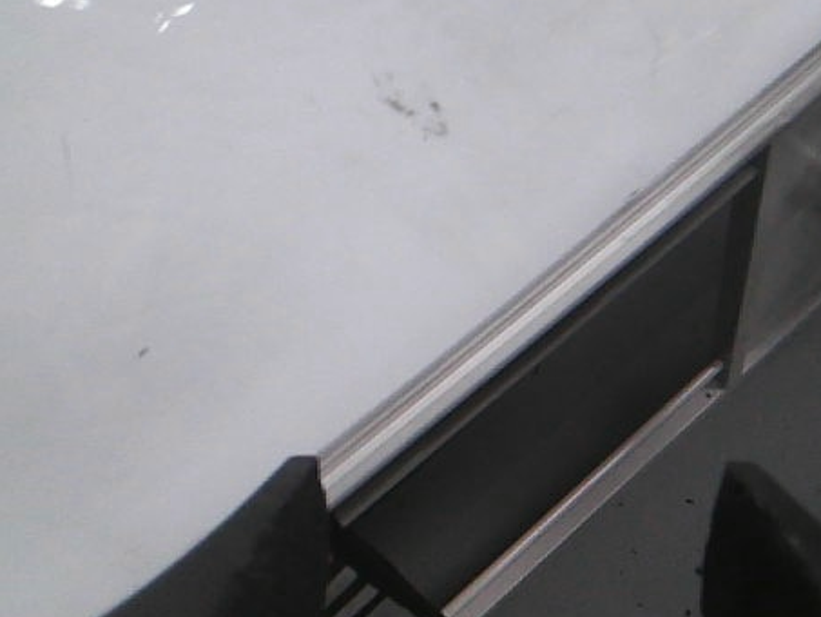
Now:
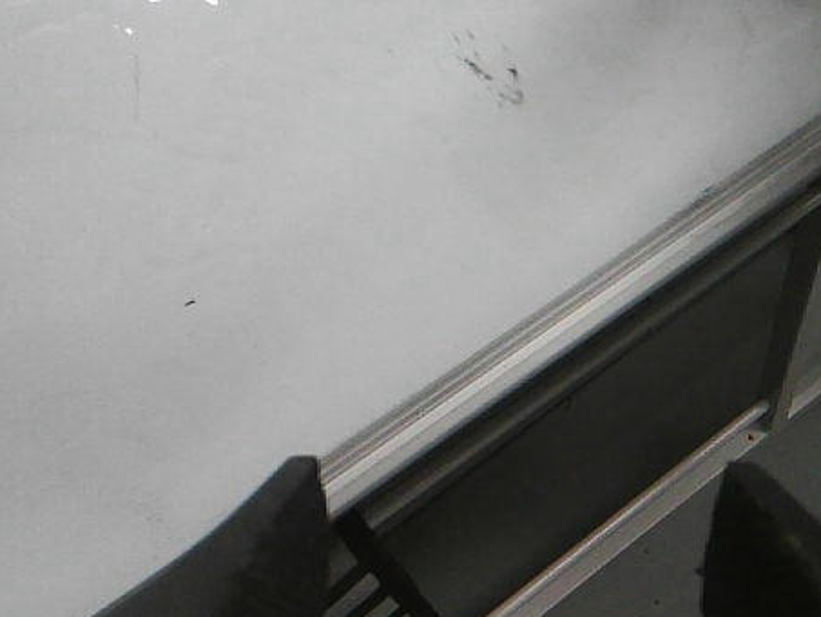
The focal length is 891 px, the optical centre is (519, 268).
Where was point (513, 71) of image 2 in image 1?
[435, 105]
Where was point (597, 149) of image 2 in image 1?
[521, 168]
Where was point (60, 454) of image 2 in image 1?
[33, 506]
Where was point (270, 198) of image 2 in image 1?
[210, 249]
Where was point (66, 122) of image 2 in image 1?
[5, 201]
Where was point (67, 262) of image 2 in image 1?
[21, 330]
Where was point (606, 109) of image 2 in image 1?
[526, 130]
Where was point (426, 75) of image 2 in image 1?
[350, 117]
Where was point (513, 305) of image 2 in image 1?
[454, 321]
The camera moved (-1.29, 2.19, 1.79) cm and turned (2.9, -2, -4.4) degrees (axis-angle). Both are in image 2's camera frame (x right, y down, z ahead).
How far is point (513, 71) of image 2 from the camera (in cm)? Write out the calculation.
Match in image 1: (435, 105)
Lens distortion: small
With the camera's turn undone = (435, 105) rotated by (-2.9, 2, 4.4) degrees = (478, 147)
Disparity in y = 147 - 71 = 76 px
Pixels from centre = 147 - 268 = -121 px
Depth = (focal length · move down - pixels from centre · move ahead) / disparity = (891 · 2.19 - (-121) · 1.79) / 76 = (1951.29 - (-216.59)) / 76 = 2167.88 / 76 = 28.5 cm
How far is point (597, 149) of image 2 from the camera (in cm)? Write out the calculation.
Match in image 1: (521, 168)
Lens distortion: small
With the camera's turn undone = (521, 168) rotated by (-2.9, 2, 4.4) degrees = (558, 215)
Disparity in y = 215 - 149 = 66 px
Pixels from centre = 215 - 268 = -53 px
Depth = (focal length · move down - pixels from centre · move ahead) / disparity = (891 · 2.19 - (-53) · 1.79) / 66 = (1951.29 - (-94.87)) / 66 = 2046.16 / 66 = 31.0 cm
